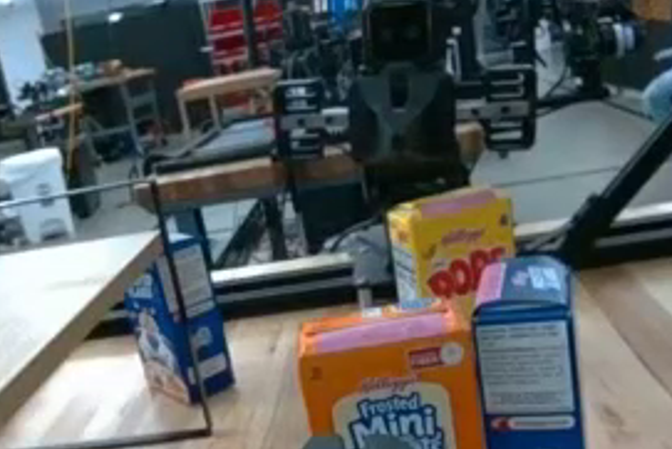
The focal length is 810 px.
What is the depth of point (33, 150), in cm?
445.0
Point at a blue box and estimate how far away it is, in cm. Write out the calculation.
Position in the image: (521, 323)
Endpoints: (485, 411), (578, 402)
Apparent span = √((578 - 485)² + (411 - 402)²) = 93 px
Actual span ≈ 3.9 cm
Distance from the camera = focal length · actual span / apparent span = 810 · 3.9 / 93 = 34.0 cm
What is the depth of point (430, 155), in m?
0.53
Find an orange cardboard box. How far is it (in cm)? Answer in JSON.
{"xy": [385, 355], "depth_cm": 33.6}
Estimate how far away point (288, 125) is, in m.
0.59
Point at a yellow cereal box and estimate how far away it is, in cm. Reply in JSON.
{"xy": [450, 229], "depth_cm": 49.0}
